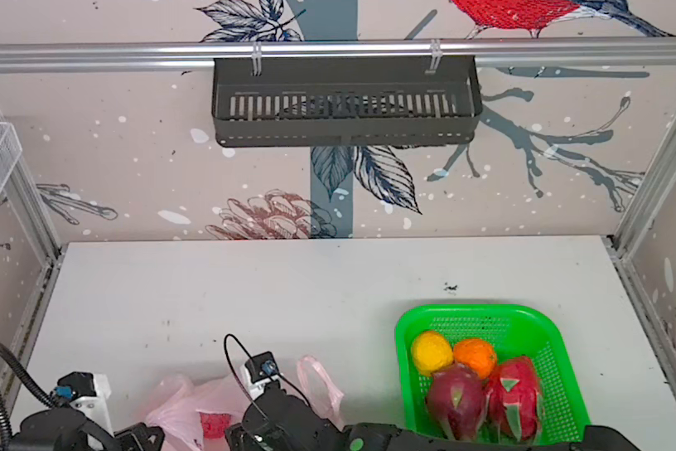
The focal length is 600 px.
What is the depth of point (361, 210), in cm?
124.2
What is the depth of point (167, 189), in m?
1.19
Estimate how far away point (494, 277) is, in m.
1.20
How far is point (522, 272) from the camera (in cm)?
123.1
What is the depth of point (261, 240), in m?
1.29
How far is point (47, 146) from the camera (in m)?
1.11
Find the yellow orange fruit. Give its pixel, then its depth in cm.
(432, 353), 99.0 cm
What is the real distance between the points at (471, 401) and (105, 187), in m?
0.80
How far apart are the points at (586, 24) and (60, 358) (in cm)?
104.4
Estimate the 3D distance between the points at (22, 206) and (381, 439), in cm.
91.8
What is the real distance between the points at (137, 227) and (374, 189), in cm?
49.9
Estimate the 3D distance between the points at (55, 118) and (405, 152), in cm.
64.4
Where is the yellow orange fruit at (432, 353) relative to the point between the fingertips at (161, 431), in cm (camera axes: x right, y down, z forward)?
38.7, -7.3, 24.3
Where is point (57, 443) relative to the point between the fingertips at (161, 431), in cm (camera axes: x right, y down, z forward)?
-3.8, -3.9, -21.8
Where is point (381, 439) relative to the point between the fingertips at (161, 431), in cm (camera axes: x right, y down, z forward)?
25.6, -2.3, -14.0
